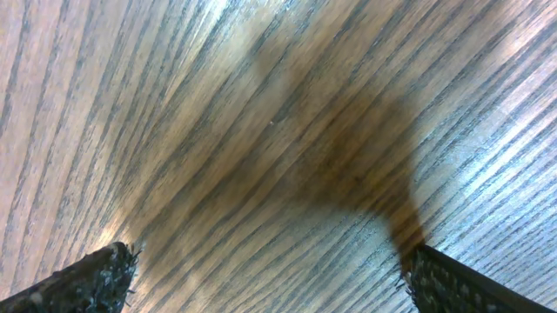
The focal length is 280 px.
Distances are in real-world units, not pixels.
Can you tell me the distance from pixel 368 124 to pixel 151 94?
6.6cm

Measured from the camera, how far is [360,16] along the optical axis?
72 millimetres

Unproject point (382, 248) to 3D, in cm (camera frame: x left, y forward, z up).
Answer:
(-3.6, 9.6, -3.2)

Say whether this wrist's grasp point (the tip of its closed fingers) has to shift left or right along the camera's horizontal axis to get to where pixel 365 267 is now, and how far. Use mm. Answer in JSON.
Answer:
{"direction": "right", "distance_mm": 32}

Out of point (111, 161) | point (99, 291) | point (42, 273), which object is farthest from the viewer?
point (42, 273)

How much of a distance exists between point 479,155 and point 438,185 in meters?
0.01

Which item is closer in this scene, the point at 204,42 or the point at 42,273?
the point at 204,42

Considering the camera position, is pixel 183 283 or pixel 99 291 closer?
pixel 99 291

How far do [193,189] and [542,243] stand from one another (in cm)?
11.4

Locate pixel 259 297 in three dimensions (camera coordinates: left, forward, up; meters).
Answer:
(0.006, 0.112, -0.057)

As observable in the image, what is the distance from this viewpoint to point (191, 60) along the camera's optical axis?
0.08 meters

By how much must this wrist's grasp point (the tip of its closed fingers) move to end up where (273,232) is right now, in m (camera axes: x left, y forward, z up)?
(0.001, 0.005, 0.008)

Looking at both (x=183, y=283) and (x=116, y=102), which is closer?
(x=116, y=102)

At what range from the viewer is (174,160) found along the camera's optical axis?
94 mm

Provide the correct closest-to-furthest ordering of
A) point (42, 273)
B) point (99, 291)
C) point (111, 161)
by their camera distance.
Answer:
1. point (99, 291)
2. point (111, 161)
3. point (42, 273)

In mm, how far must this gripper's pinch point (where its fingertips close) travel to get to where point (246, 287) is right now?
26

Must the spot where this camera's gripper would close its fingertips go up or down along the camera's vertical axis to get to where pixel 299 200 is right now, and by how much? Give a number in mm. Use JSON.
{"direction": "up", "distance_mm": 20}

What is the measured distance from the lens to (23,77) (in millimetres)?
90

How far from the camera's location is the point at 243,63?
0.08 metres

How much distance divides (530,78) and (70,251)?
0.17 metres

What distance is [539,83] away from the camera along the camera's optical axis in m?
0.07

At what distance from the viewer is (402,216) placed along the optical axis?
0.09 meters

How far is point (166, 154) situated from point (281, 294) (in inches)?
2.70

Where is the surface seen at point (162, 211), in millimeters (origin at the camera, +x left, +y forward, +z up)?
(41, 102, -21)

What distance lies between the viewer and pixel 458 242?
0.302 ft

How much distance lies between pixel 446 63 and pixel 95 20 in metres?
0.10

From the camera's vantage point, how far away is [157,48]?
0.08m
